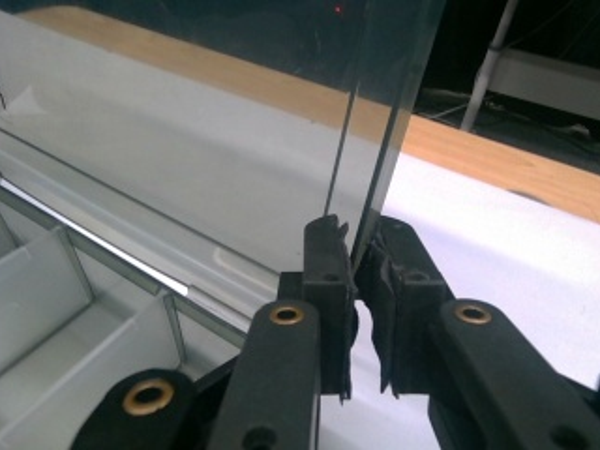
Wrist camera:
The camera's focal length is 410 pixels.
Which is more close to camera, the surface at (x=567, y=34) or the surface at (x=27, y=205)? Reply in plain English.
Depth-wise, of the surface at (x=567, y=34) and the surface at (x=27, y=205), the nearer is the surface at (x=27, y=205).
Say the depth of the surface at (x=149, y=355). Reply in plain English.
The distance from the camera to the surface at (x=149, y=355) is 12.9 centimeters.
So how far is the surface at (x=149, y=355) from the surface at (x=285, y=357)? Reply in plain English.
The real-world distance between the surface at (x=149, y=355) and the surface at (x=285, y=357) is approximately 8.4 centimeters.
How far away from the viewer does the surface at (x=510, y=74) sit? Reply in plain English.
Relative to the camera, the surface at (x=510, y=74) sits at a depth of 134.8 centimeters.
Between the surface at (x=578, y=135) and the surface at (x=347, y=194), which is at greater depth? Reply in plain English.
Of the surface at (x=578, y=135) and the surface at (x=347, y=194), the more distant from the viewpoint is the surface at (x=578, y=135).
